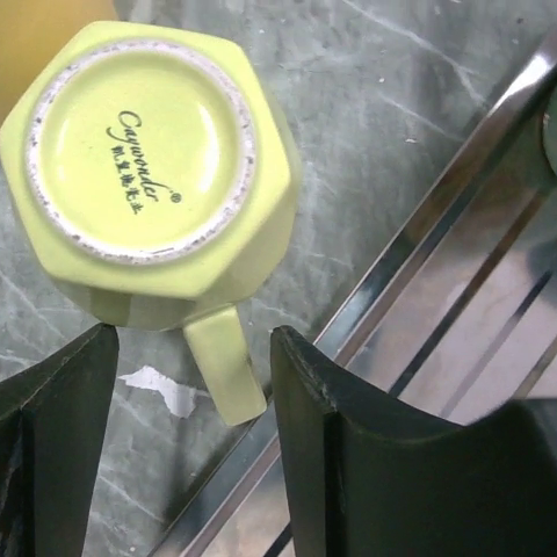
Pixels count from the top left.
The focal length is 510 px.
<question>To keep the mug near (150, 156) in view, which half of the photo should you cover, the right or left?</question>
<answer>right</answer>
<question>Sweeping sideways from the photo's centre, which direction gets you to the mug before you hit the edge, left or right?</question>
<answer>left</answer>
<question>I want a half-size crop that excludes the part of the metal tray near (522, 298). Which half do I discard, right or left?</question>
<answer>right</answer>
